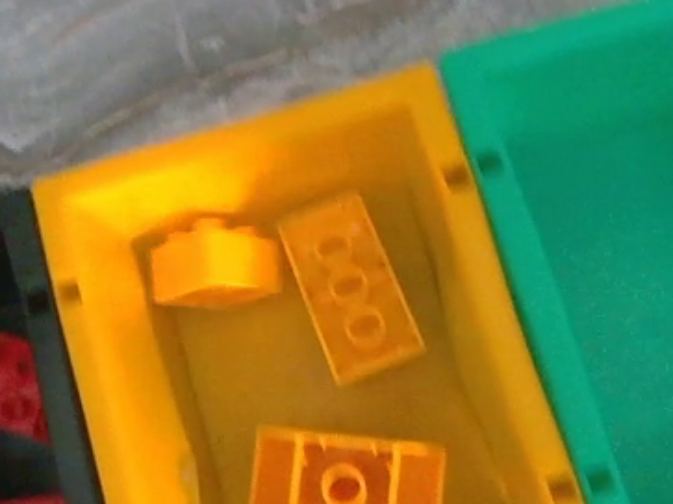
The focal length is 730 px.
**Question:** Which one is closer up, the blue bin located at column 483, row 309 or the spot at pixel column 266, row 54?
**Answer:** I can't tell, because I don't see any blue bin.

**Question:** Point to an orange bin.
**Answer:** column 114, row 491

